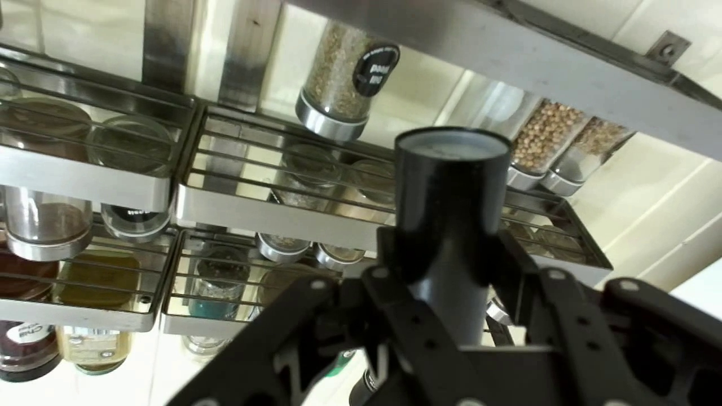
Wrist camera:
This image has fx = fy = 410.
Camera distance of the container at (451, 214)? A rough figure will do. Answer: 13 cm
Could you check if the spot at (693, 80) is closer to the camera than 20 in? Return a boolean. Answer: True
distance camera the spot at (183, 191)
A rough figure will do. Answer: 21 cm
